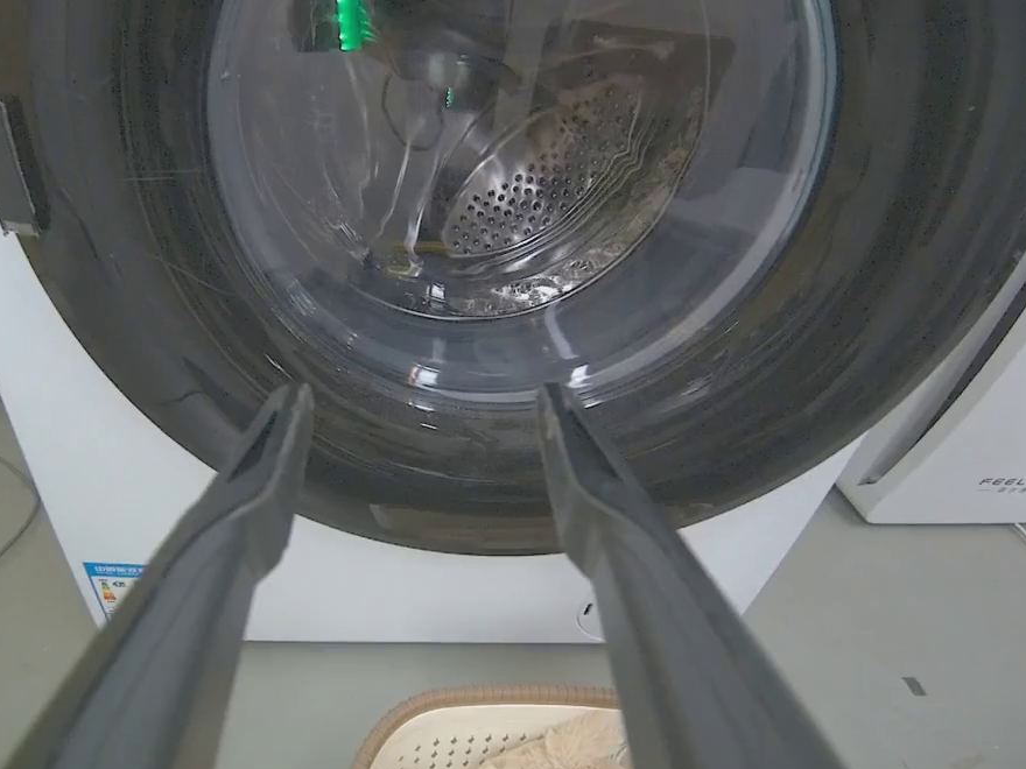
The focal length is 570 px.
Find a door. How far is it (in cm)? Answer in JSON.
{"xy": [920, 255], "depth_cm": 27.6}
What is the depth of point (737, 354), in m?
0.34
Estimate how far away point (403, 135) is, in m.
0.34
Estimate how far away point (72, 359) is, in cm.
35.0
